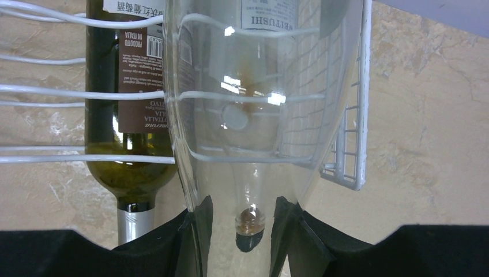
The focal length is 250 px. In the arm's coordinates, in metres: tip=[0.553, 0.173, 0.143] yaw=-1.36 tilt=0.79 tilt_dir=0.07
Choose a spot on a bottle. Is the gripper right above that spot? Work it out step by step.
Bottle: at (126, 123)
Spot straight below the gripper: (229, 181)
Offset right in the image: about -0.077 m
Offset up in the image: about 0.049 m
Image right, in the arm's axes = (cos(yaw), sin(yaw)) = (cos(-1.36), sin(-1.36)) = (0.209, -0.978)
Image up, in the arm's axes = (-sin(yaw), cos(yaw)) = (0.978, 0.209)
Move = offset right * image right + offset up * image up = -0.077 * (0.209, -0.978) + 0.049 * (0.978, 0.209) = (0.032, 0.086) m
Target = tip + move = (0.553, 0.173) + (0.032, 0.086) = (0.585, 0.259) m
Distance to move = sqrt(0.032^2 + 0.086^2) = 0.092 m
Lined up (within 0.02 m)? 0.092 >= 0.02, so no
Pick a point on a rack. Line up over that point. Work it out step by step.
Rack: at (342, 169)
Spot straight below the gripper: (229, 181)
Offset right in the image: about 0.053 m
Offset up in the image: about 0.019 m
Image right, in the arm's axes = (cos(yaw), sin(yaw)) = (cos(-1.36), sin(-1.36)) = (0.209, -0.978)
Image up, in the arm's axes = (-sin(yaw), cos(yaw)) = (0.978, 0.209)
Move = offset right * image right + offset up * image up = 0.053 * (0.209, -0.978) + 0.019 * (0.978, 0.209) = (0.030, -0.048) m
Target = tip + move = (0.553, 0.173) + (0.030, -0.048) = (0.583, 0.125) m
Distance to move = sqrt(0.030^2 + (-0.048)^2) = 0.057 m
Lined up already (within 0.02 m)? 0.057 >= 0.02, so no
